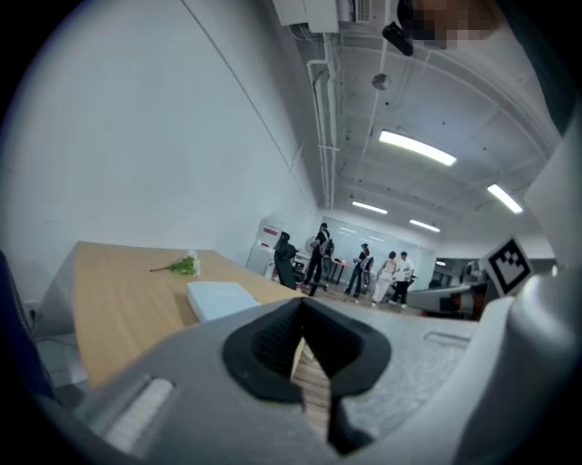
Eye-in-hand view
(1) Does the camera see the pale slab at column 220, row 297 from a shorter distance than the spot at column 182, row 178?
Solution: yes
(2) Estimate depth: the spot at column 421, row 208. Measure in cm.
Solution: Close to 376 cm.
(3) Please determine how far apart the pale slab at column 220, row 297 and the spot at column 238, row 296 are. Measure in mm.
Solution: It's about 79 mm.
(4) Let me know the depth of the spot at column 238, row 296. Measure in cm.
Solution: 50 cm or so.
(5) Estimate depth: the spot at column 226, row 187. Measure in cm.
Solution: The camera is 109 cm from the spot at column 226, row 187.
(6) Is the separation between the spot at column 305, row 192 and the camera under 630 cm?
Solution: yes
